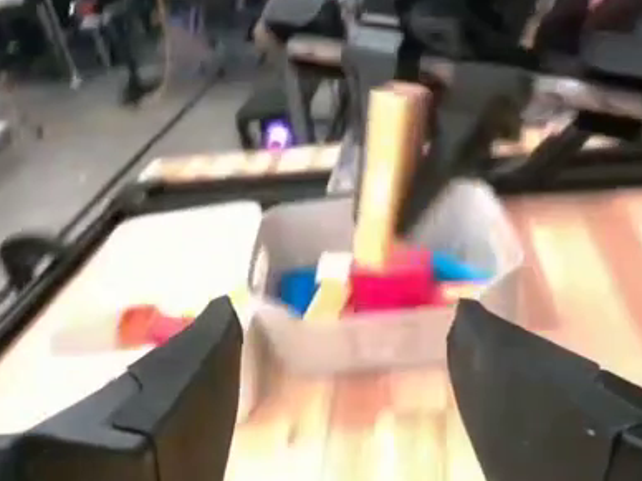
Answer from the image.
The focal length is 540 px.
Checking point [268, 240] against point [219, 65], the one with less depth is point [268, 240].
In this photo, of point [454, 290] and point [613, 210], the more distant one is point [613, 210].
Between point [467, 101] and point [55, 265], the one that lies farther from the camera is point [55, 265].
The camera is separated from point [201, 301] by 50.3 cm.
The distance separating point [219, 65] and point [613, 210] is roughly 503.0 cm.
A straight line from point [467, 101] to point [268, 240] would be 27.8 cm long.
